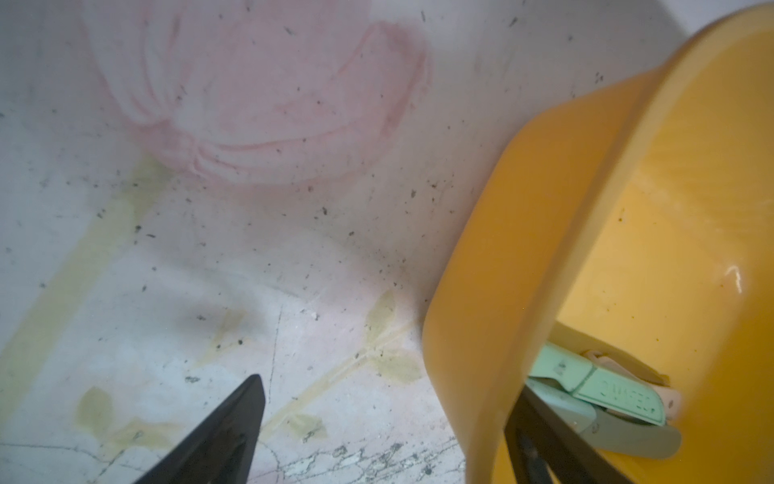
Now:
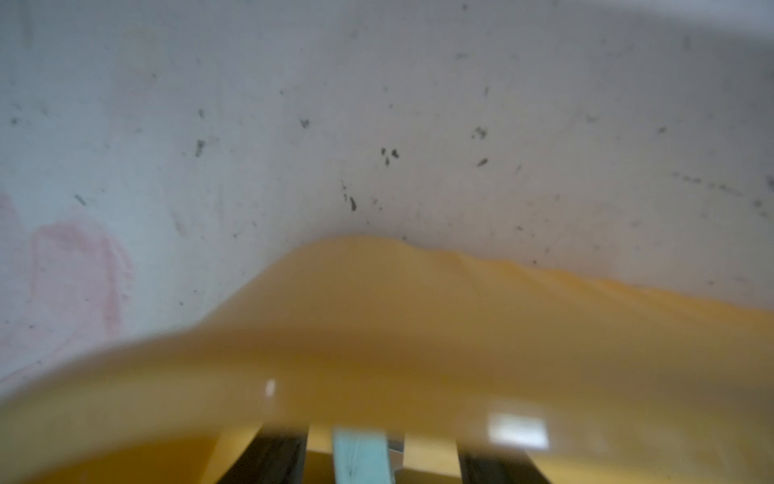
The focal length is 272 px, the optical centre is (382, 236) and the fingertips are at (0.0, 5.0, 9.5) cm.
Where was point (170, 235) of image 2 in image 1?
[468, 71]
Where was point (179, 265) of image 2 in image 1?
[462, 96]
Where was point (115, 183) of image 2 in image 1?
[452, 17]
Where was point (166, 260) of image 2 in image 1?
[456, 88]
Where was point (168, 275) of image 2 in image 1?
[451, 100]
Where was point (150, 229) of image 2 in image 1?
[458, 60]
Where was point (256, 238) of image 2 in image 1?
[516, 98]
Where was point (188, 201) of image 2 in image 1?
[490, 53]
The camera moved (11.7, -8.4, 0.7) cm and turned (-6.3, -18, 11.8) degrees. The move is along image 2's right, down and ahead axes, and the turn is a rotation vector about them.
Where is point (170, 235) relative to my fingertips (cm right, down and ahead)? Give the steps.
Match in image 1: (468, 71)
Lens distortion: small
Corrected for the turn = (468, 71) rotated by (6.3, 18, -11.8) degrees = (538, -32)
Shift in x = 538 − 170 = 368 px
Pixels from centre = 538 − 382 = 156 px
Depth = (focal length × move right − pixels from centre × move ahead) ÷ shift = (272 × 11.7 − 156 × 0.7) ÷ 368 = (3182.4 − 109.2) ÷ 368 = 3073.2 ÷ 368 = 8.4 cm
Right of the camera = (x − centre x) × depth ÷ focal length = (170 − 382) × 8.4 ÷ 272 = -6.5 cm
Down from the camera = (y − centre y) × depth ÷ focal length = (235 − 236) × 8.4 ÷ 272 = 0.0 cm
From the fingertips = (right, down, depth) − fingertips = (-6.5, 0.0, 8.4) − (0.0, 5.0, 9.5) = (-6.5, -5.0, -1.1) cm
Between the fingers? no
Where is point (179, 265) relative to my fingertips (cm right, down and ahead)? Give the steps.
Match in image 1: (462, 96)
Lens distortion: small
Corrected for the turn = (462, 96) rotated by (6.3, 18, -11.8) degrees = (535, 4)
Shift in x = 535 − 179 = 356 px
Pixels from centre = 535 − 382 = 153 px
Depth = (focal length × move right − pixels from centre × move ahead) ÷ shift = (272 × 11.7 − 153 × 0.7) ÷ 356 = (3182.4 − 107.1) ÷ 356 = 3075.3 ÷ 356 = 8.6 cm
Right of the camera = (x − centre x) × depth ÷ focal length = (179 − 382) × 8.6 ÷ 272 = -6.4 cm
Down from the camera = (y − centre y) × depth ÷ focal length = (265 − 236) × 8.6 ÷ 272 = 0.9 cm
From the fingertips = (right, down, depth) − fingertips = (-6.4, 0.9, 8.6) − (0.0, 5.0, 9.5) = (-6.4, -4.1, -0.9) cm
Between the fingers? no
